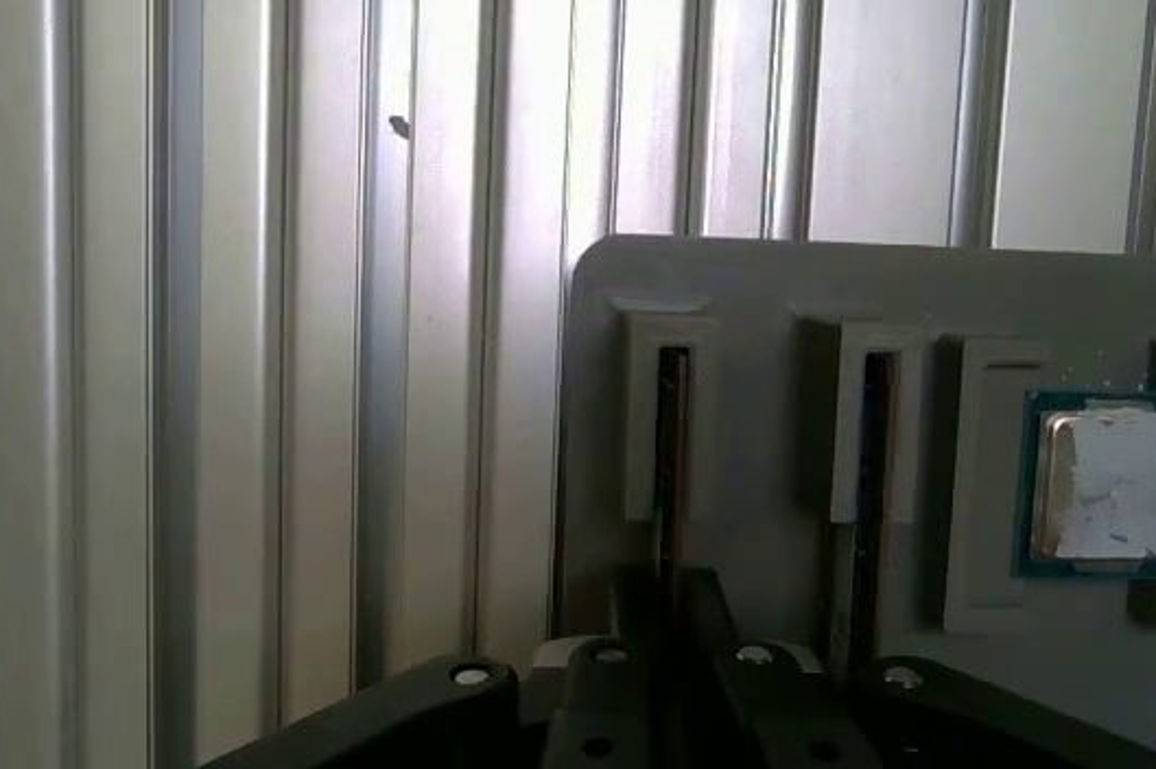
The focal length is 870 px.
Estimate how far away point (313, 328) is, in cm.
17.1
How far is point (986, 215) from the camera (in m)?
0.178
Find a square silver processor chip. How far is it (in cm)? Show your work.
Location: (1115, 464)
Endpoints: (1106, 566), (1120, 403)
Size in the image = √((1120 − 1106)² + (566 − 403)²) = 164 px
Actual size ≈ 3.2 cm
Distance from the camera = focal length × actual size / size in the image = 870 × 3.2 / 164 = 17.0 cm
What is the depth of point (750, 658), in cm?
11.7
